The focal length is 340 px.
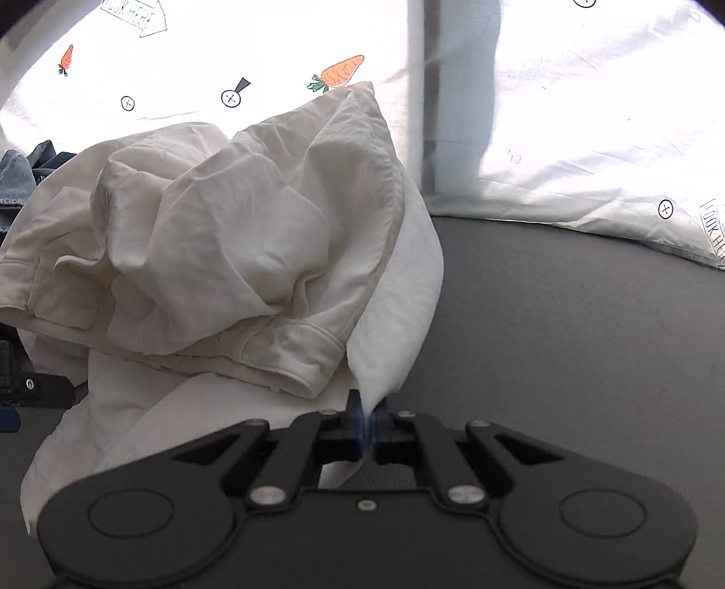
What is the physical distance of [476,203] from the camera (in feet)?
1.187

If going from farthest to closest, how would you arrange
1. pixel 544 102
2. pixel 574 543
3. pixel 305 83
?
1. pixel 305 83
2. pixel 544 102
3. pixel 574 543

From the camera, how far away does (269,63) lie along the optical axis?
29.7cm

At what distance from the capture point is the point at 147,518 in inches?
1.63

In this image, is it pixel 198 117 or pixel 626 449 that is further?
pixel 198 117

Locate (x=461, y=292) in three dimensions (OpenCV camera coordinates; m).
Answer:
(0.078, -0.018, 0.282)

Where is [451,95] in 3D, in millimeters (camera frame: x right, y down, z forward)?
(82, -222, 285)

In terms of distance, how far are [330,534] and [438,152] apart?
1.205ft

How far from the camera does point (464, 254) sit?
0.317 m

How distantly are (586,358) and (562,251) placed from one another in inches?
5.69

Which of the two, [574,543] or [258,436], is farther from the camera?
[258,436]

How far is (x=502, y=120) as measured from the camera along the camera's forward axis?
0.956 feet

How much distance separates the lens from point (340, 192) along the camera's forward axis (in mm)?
211

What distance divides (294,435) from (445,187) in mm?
350

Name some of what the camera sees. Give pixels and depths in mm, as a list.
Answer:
- grey tabletop (566, 326): 253 mm
- white sheet (566, 113): 265 mm

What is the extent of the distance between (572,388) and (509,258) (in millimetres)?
150

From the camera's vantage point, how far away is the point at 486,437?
7.7 centimetres

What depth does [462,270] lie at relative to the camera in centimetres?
30.2
